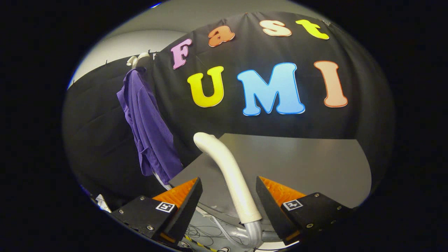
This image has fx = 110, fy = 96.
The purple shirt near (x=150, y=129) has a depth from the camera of 34 cm.
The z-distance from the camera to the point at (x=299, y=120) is 52 cm.
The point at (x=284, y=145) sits 31 cm from the camera.
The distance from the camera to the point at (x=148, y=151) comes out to 36 cm.
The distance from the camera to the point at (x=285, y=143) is 32 cm.
